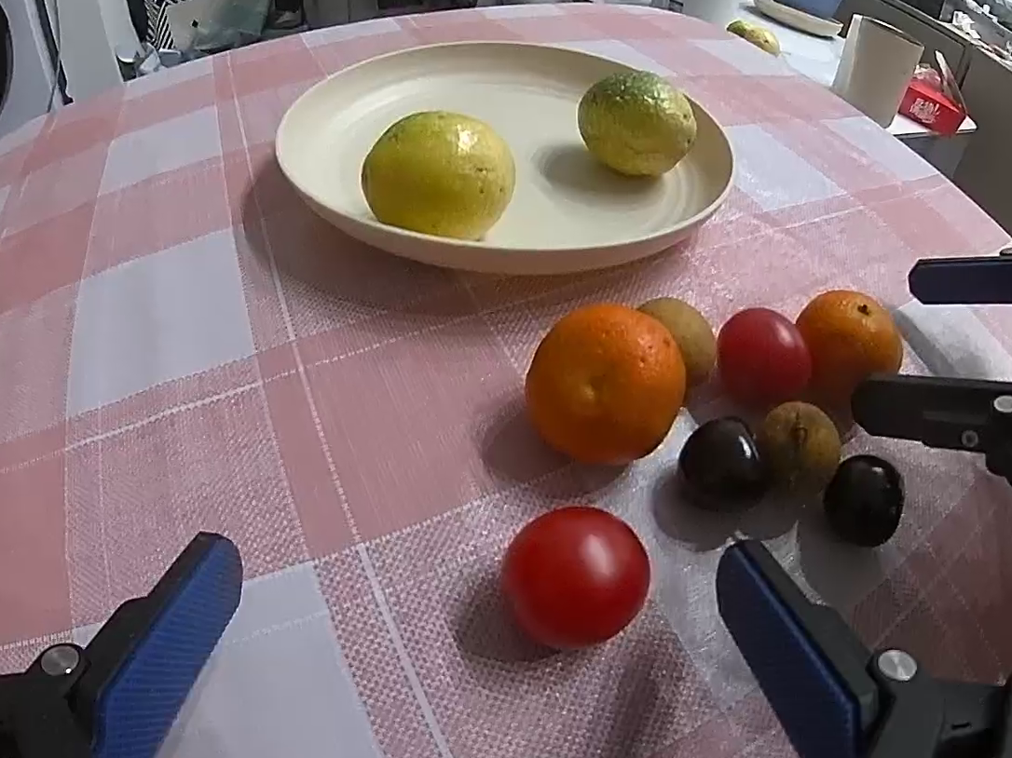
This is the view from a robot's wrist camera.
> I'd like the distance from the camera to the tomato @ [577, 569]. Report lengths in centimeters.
10.7 centimeters
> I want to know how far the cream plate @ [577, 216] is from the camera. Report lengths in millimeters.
219 millimeters
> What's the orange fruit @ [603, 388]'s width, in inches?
1.5 inches
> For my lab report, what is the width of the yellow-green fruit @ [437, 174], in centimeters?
4.9 centimeters
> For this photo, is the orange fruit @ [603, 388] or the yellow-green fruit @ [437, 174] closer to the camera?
the orange fruit
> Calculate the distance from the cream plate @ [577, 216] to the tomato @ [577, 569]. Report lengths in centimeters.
15.2 centimeters
